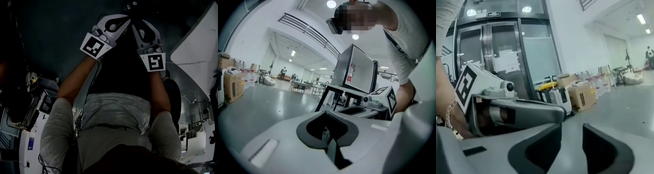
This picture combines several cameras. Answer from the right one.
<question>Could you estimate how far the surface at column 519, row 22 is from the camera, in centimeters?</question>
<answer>Approx. 214.1 centimeters.</answer>
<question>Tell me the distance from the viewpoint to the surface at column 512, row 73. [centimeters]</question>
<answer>Approx. 218.6 centimeters.</answer>
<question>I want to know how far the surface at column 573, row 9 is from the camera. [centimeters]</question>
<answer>Approx. 240.0 centimeters.</answer>
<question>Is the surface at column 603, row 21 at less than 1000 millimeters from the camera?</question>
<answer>No.</answer>
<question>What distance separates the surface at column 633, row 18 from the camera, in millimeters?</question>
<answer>Approx. 1884 millimeters.</answer>
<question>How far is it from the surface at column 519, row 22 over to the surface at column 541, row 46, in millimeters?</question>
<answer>Approx. 895 millimeters.</answer>
